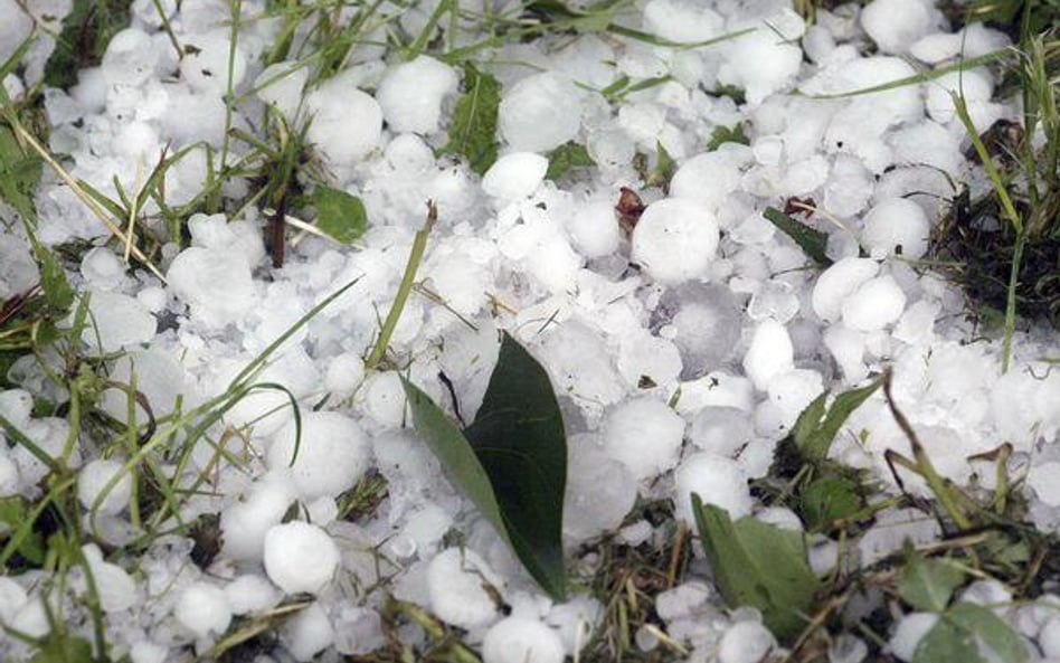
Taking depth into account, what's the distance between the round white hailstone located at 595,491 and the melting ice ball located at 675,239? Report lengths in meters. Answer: 0.065 metres.
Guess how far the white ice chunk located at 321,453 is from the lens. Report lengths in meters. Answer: 0.427 metres.
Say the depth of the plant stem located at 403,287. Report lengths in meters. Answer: 0.431 metres.
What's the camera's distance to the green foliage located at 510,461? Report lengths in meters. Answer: 0.414 metres.
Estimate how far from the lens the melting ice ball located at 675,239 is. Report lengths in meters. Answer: 0.451 metres.
